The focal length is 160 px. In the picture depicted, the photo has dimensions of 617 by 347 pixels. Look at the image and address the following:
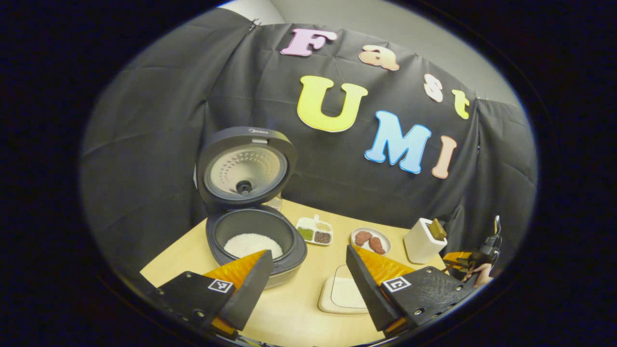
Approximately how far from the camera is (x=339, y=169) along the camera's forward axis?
0.828 m

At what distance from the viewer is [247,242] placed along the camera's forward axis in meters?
0.423

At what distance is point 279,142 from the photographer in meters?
0.317

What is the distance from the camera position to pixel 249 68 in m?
0.646

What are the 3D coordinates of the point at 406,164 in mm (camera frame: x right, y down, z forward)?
(576, -89, 776)

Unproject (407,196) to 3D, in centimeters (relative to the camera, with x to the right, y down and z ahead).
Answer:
(63.2, 13.5, 83.6)

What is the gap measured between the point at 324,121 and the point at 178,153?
2.664ft

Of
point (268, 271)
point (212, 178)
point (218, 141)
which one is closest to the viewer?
point (268, 271)

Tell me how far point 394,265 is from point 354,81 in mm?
902

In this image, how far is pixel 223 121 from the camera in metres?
0.738

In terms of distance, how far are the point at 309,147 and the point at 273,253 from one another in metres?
0.603

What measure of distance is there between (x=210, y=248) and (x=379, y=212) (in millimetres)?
920

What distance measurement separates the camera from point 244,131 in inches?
10.53

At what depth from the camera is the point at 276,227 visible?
0.453 metres

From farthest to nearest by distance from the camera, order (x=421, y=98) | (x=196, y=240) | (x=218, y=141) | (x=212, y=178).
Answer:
(x=421, y=98) > (x=196, y=240) > (x=212, y=178) > (x=218, y=141)

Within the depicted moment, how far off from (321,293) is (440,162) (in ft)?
3.469

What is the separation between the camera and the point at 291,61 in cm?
64.2

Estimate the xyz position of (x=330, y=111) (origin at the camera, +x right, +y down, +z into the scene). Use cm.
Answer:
(11.5, -39.2, 73.0)

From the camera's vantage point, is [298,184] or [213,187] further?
[298,184]

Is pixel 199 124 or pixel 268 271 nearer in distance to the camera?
pixel 268 271

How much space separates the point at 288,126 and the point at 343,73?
468 mm

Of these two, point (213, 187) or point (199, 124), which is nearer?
point (213, 187)

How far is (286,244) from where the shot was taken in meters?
0.417
